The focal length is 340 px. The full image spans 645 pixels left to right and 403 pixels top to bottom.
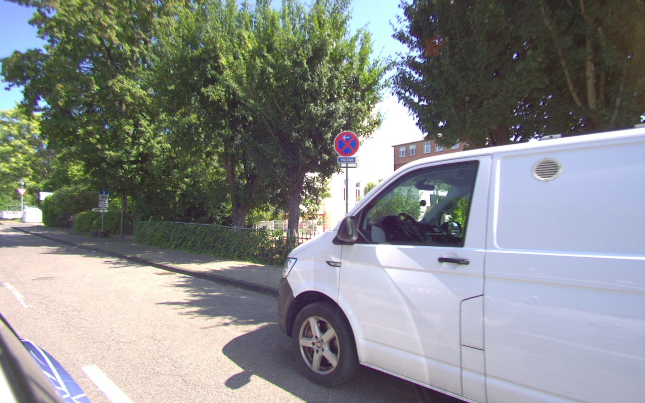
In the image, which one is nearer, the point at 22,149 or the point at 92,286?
the point at 92,286

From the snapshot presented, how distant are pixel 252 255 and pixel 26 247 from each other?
1921cm

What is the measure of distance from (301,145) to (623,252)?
29.0ft

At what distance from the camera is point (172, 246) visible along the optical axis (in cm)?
1301

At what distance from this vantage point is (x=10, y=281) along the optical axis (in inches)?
365

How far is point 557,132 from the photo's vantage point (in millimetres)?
5134

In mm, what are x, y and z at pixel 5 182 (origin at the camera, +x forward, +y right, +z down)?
(40385, -37567, -2142)

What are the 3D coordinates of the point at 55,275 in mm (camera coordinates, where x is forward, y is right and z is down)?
(10373, -8091, 2259)

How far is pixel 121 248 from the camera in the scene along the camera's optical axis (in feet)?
56.7

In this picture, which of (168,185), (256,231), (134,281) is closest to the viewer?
(134,281)

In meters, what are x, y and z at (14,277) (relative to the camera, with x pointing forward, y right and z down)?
(9.86, -8.92, 2.21)

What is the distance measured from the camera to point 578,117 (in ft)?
17.1

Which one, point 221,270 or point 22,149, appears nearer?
point 221,270

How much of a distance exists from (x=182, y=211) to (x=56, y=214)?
15.2 meters

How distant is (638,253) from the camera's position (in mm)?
1662

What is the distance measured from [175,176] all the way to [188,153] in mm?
4323

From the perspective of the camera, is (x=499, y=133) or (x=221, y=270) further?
(x=221, y=270)

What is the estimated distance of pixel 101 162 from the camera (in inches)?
573

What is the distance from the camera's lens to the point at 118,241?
18.1 m

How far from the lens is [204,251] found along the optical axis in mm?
11695

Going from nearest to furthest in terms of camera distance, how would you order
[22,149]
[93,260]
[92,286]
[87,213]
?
1. [92,286]
2. [93,260]
3. [87,213]
4. [22,149]

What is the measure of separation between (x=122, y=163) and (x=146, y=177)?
1.55 metres

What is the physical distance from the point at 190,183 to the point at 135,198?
2728 millimetres
